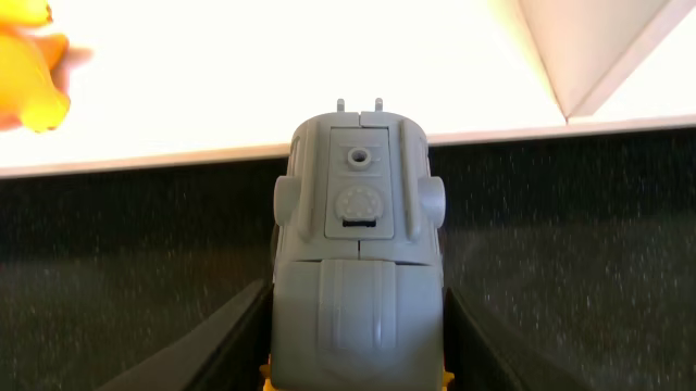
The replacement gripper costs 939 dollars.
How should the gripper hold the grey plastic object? Grip it gently by its sides so the small protruding parts don't get bent or snapped.
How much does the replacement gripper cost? The replacement gripper costs 939 dollars.
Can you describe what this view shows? A grey plastic object with moulded details sits between the dark fingers of a gripper, above a dark speckled surface. Beyond it is a bright white surface with a pale upright piece on the right. Part of something yellow and orange shows at the upper left.
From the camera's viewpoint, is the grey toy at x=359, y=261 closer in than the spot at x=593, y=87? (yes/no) Yes
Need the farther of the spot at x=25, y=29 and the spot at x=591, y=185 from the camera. spot at x=591, y=185
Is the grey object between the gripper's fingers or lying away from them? Between the fingers
